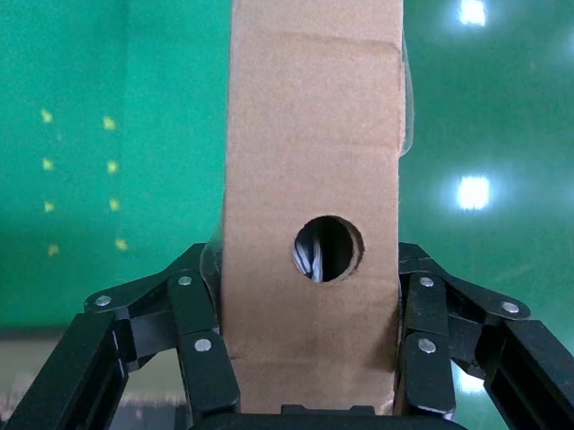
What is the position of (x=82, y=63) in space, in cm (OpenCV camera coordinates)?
(-24.9, -18.5, 49.9)

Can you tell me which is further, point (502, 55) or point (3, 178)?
point (502, 55)

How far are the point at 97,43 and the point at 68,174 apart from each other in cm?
16.5

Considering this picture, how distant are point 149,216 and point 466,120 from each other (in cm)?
48.2

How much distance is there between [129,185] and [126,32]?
192 millimetres

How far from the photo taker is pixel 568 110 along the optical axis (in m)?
0.683

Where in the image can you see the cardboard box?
(313,176)

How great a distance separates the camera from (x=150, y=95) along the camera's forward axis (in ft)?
1.709

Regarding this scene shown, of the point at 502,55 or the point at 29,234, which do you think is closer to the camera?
the point at 29,234

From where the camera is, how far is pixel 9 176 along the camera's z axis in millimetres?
472

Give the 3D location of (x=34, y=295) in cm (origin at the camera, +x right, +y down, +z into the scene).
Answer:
(-29.6, 9.5, 47.8)

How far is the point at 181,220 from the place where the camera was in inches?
20.82

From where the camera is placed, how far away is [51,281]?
0.483 m

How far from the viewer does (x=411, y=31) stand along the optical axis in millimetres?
617

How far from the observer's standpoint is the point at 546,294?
0.666m

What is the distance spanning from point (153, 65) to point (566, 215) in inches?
26.63

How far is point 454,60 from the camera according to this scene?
2.070ft
